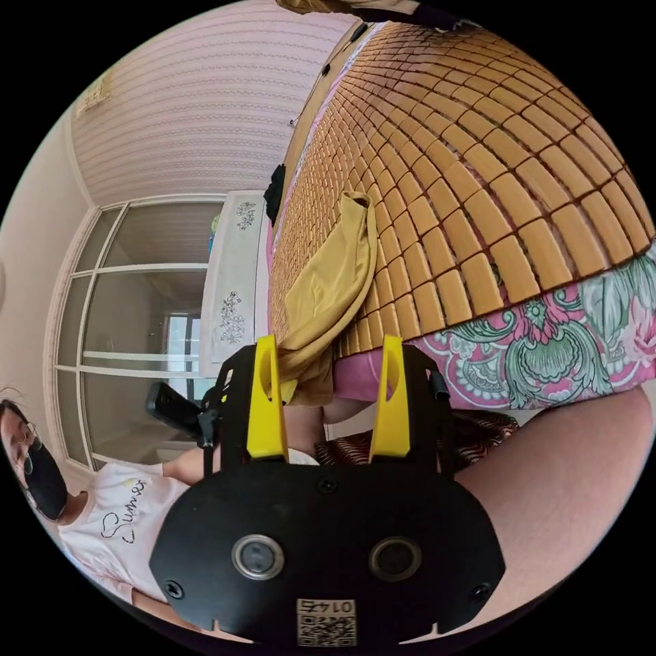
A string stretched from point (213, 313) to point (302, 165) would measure one hundred twenty-eight centimetres.
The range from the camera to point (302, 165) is sixty-eight centimetres.
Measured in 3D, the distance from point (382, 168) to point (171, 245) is two hundred sixty-seven centimetres.
